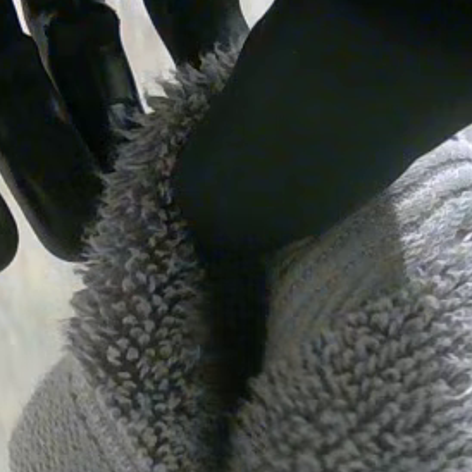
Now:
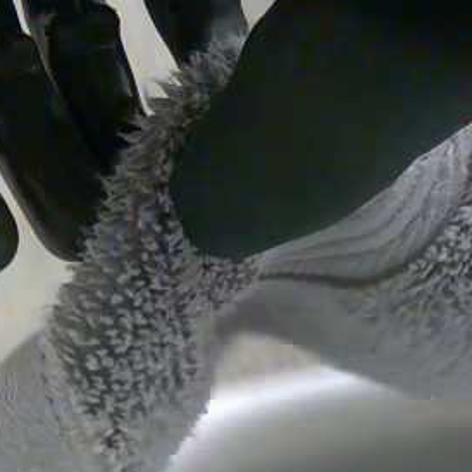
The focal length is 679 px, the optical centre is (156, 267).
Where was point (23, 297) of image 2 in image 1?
out of view
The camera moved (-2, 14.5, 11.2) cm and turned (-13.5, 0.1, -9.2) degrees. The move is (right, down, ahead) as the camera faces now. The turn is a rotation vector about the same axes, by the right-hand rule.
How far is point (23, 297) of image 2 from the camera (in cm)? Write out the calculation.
In image 1: out of view, so can't triangulate
Depth by eye ≈ 58.3 cm
